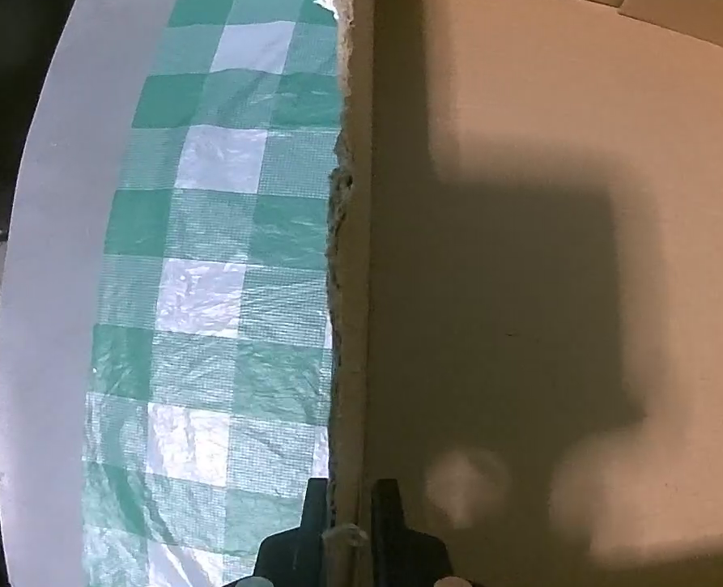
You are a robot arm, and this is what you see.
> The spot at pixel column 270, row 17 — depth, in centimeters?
20.9 cm.
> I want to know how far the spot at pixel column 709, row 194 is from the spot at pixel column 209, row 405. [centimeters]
24.3 cm.
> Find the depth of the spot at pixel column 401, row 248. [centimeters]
18.9 cm.
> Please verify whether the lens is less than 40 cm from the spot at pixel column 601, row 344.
Yes.
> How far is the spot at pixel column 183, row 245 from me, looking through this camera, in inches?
7.6 in.
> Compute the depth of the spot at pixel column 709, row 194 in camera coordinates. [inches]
7.5 in.
